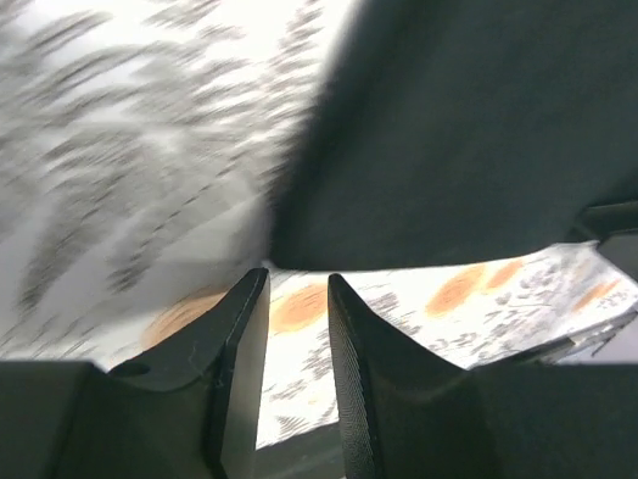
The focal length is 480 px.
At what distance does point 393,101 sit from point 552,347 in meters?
0.476

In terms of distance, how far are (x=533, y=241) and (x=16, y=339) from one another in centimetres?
22.3

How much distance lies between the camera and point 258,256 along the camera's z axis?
0.146 meters

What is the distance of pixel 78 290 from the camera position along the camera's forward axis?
0.116m

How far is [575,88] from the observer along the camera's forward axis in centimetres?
15.9

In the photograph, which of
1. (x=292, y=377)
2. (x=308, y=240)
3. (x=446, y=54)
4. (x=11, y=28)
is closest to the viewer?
(x=11, y=28)

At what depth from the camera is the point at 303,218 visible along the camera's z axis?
0.139 meters

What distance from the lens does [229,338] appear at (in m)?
0.091

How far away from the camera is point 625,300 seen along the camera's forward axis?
0.567 metres

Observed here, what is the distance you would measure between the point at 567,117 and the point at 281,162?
11.0cm

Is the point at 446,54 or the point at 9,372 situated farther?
the point at 446,54

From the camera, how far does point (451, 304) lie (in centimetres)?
26.5

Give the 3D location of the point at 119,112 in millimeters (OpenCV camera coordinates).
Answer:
(-39, -25, 91)

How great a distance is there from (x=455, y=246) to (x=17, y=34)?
6.59 inches

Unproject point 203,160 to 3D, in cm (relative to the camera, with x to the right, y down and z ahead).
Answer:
(-2.7, -1.9, 11.0)

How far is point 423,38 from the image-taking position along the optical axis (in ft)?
0.372

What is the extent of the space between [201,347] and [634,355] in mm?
753

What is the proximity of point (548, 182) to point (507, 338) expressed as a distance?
21.8 cm

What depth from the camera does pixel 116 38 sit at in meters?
0.082

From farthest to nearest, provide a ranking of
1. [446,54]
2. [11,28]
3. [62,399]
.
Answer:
[446,54] → [11,28] → [62,399]

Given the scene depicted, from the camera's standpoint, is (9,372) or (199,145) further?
(199,145)

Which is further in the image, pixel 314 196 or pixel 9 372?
pixel 314 196

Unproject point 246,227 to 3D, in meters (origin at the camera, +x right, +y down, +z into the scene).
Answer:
(-0.020, -0.003, 0.134)
